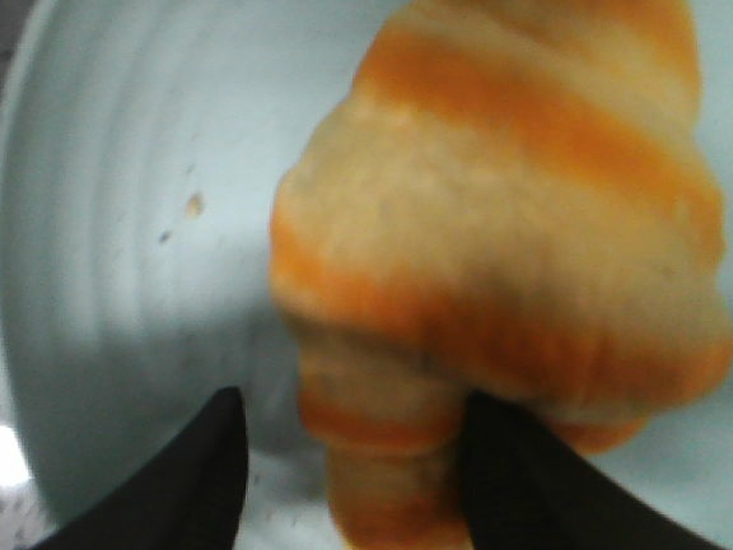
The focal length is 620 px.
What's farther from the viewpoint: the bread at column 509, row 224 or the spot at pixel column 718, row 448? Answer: the spot at pixel column 718, row 448
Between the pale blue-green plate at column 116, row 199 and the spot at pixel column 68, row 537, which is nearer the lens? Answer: the spot at pixel column 68, row 537
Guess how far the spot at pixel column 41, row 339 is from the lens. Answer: 11.9 centimeters
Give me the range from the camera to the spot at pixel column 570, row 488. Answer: 7.9 centimeters
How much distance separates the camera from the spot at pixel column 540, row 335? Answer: 9.9 centimeters
